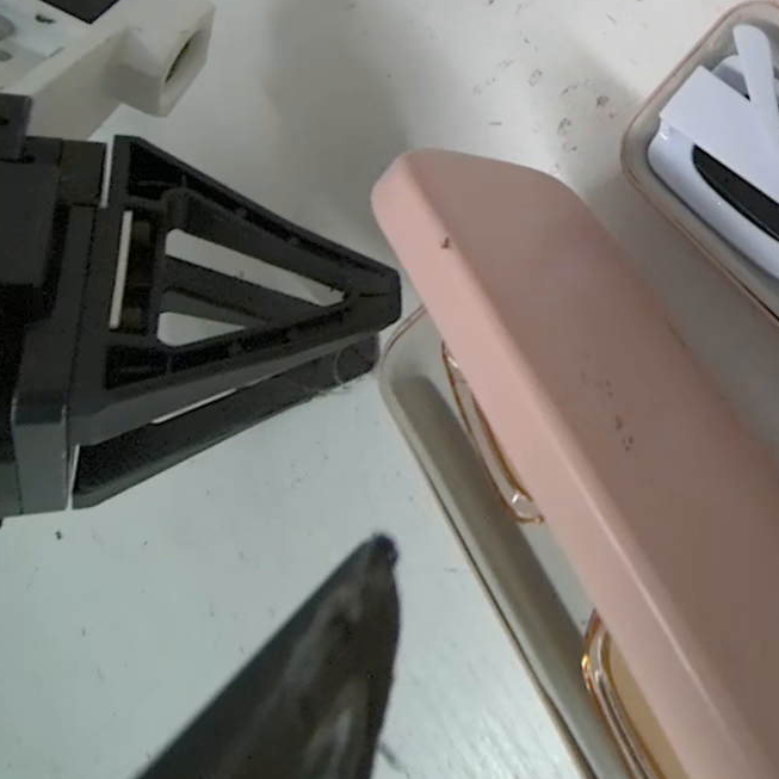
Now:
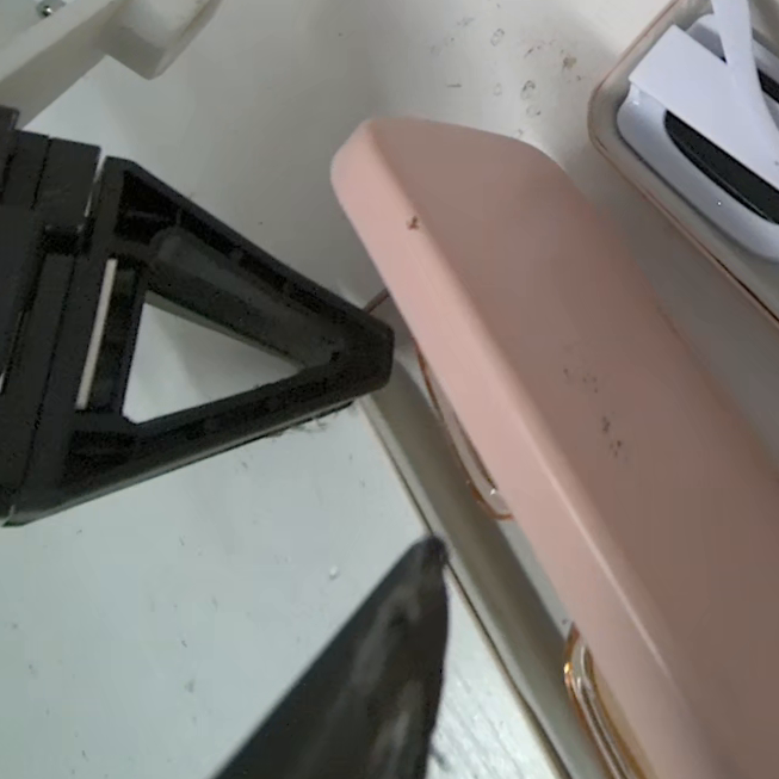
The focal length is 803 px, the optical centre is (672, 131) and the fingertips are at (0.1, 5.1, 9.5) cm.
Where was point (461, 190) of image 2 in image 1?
[491, 214]
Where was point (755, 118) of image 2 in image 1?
[777, 152]
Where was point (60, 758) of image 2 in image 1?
[125, 757]
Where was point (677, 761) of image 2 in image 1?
[698, 752]
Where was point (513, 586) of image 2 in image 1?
[534, 586]
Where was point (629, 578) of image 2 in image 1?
[652, 565]
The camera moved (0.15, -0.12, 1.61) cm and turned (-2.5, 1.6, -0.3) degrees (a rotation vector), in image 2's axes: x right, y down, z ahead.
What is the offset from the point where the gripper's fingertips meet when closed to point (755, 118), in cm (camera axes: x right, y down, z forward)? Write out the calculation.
Same point in image 1: (777, 152)
Lens distortion: small
Without the rotation = (777, 152) rotated by (2.5, -1.6, 0.3) degrees = (754, 117)
Parallax in x = 754 - 755 = -1 px, too small to triangulate
Depth ≈ 21.4 cm
Right of the camera = (x - centre x) * depth / focal length = (755 - 672) * 21.4 / 803 = 2.2 cm
Down from the camera = (y - centre y) * depth / focal length = (118 - 131) * 21.4 / 803 = -0.3 cm
Offset = (right, down, depth) - fingertips = (2.2, -0.3, 21.4) - (0.1, 5.1, 9.5) = (2.1, -5.4, 11.9) cm
Would the fingertips close on that exact spot? no
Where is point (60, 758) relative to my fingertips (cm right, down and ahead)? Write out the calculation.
Same point in image 1: (125, 757)
Lens distortion: small
Without the rotation = (125, 757) rotated by (2.5, -1.6, 0.3) degrees = (107, 711)
Parallax in x = 107 - 60 = 47 px
Pixels from centre = 107 - 672 = -565 px
Depth = (focal length * move right - pixels from centre * move ahead) / parallax = (803 * 0.15 - (-565) * 1.61) / 47 = (120.45 - (-909.65)) / 47 = 1030.1 / 47 = 21.9 cm
Right of the camera ≈ -16.8 cm
Down from the camera ≈ 16.0 cm
Offset = (right, down, depth) - fingertips = (-16.8, 16.0, 21.9) - (0.1, 5.1, 9.5) = (-16.9, 10.9, 12.4) cm
Would the fingertips close on that exact spot? no
